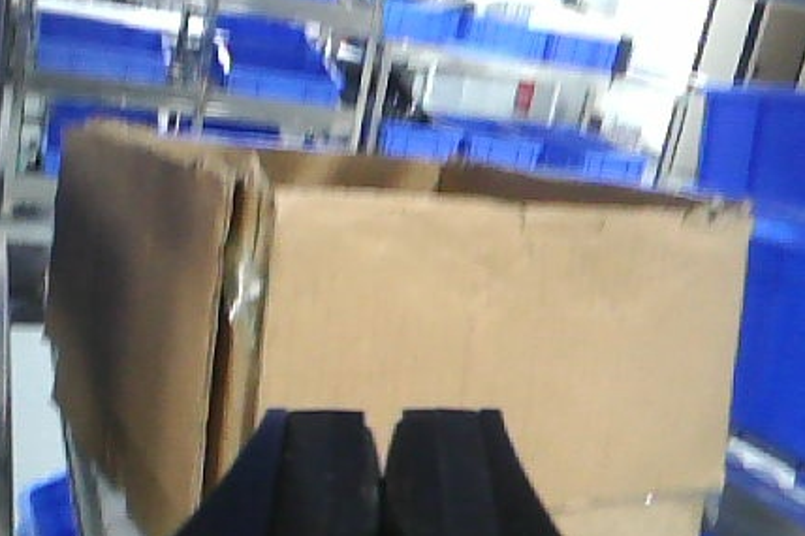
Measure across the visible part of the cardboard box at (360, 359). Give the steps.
Real size ~ 42.7 cm
Endpoints: (49, 325), (729, 401)
Size in the image = sqrt((729 - 49)**2 + (401 - 325)**2) = 684 px
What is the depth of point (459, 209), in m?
0.432
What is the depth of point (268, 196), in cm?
37.8
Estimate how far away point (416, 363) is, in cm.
42.7
